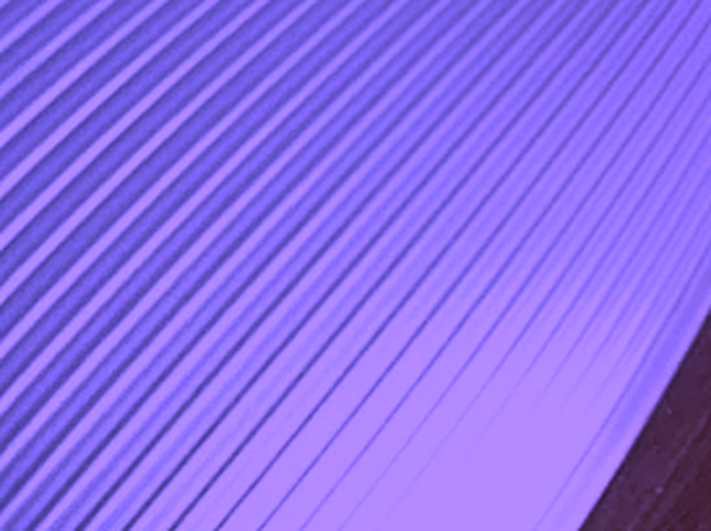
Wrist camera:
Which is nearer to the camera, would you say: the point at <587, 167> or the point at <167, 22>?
the point at <167, 22>
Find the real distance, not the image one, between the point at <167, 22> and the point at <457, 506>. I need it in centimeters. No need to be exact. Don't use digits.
eight centimetres
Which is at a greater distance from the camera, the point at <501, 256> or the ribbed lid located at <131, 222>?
the point at <501, 256>
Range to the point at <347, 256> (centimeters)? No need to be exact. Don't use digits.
thirteen centimetres
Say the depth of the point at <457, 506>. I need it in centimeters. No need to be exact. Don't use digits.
thirteen centimetres
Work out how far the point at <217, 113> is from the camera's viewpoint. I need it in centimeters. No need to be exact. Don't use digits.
twelve centimetres
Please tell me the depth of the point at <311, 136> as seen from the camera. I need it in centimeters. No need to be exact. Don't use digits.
thirteen centimetres
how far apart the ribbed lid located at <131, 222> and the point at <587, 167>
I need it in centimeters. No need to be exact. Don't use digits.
eight centimetres
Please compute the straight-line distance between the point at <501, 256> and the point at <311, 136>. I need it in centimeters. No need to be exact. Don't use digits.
four centimetres
